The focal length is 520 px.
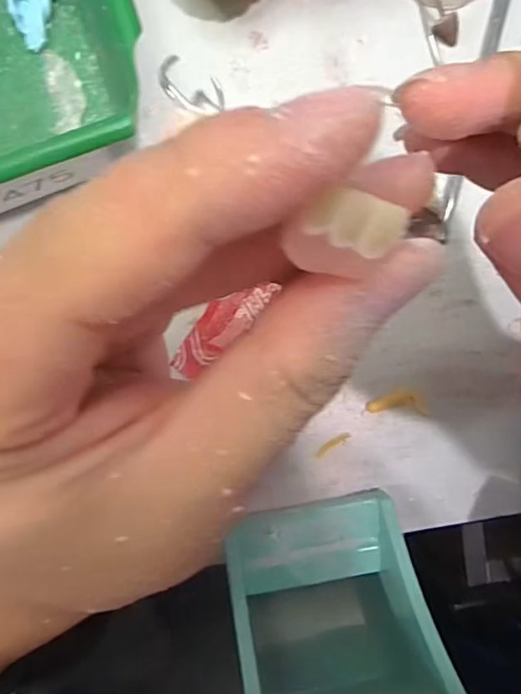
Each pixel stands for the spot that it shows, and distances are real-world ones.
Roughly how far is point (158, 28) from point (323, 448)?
19.7cm

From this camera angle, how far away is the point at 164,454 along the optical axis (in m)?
0.09

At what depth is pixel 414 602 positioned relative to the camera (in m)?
0.21

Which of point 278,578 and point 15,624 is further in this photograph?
point 278,578

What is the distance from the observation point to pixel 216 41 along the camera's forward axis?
0.23 metres

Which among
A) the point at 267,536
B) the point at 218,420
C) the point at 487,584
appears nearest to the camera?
the point at 218,420

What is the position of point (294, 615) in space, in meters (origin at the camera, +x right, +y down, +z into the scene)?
(0.019, 0.155, 0.298)

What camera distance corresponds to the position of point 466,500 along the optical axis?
249 mm

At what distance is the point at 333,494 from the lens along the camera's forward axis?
0.24 m

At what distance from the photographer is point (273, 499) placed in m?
0.23

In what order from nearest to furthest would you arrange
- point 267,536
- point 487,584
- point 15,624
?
point 15,624 < point 267,536 < point 487,584

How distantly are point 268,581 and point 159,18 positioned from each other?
24.8 cm

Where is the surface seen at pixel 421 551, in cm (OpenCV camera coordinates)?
(12.6, 16.1, 41.4)

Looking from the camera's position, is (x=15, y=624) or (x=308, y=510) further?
(x=308, y=510)

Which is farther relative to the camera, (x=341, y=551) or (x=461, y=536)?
(x=461, y=536)

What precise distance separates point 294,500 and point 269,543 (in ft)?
0.07

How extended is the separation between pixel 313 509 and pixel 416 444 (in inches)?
2.25

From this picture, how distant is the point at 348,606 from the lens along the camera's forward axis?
0.980 feet

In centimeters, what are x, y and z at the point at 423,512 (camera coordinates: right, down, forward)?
(7.5, 7.7, 24.5)

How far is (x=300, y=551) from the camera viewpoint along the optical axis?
228mm

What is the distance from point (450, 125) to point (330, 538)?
17.9 centimetres

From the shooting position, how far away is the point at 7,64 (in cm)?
21.3

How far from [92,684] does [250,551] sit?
16.9 centimetres
